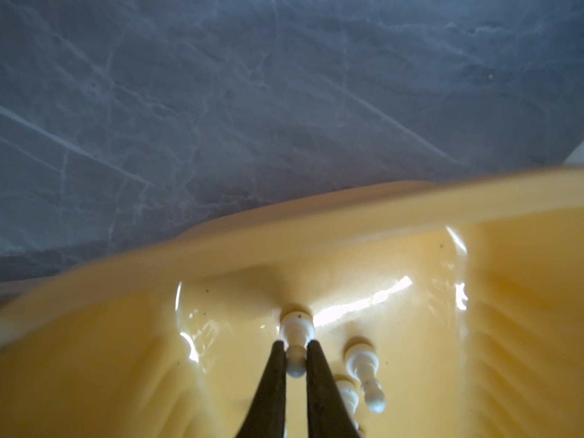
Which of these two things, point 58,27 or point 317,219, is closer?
point 317,219

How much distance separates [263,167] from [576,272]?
0.337 ft

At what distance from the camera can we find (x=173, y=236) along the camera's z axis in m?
0.11

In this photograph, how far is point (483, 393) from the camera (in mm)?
120

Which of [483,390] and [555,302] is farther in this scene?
[483,390]

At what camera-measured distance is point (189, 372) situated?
11.8cm

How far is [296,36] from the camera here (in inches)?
3.43

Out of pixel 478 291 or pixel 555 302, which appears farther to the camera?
pixel 478 291

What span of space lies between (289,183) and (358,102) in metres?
0.04

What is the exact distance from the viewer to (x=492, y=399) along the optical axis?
11.5cm

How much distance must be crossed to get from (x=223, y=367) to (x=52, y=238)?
9.1 cm

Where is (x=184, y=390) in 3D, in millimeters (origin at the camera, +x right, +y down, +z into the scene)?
(-50, 74, 116)

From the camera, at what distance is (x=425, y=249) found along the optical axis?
0.343ft

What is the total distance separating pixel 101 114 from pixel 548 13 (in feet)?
0.55

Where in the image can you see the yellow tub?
[334, 227]

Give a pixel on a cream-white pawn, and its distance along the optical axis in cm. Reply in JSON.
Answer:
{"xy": [297, 327], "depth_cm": 10.4}

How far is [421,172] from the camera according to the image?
0.324ft

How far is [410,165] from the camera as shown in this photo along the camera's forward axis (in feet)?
0.32

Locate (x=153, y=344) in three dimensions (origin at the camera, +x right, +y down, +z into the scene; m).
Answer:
(-0.056, 0.048, 0.102)
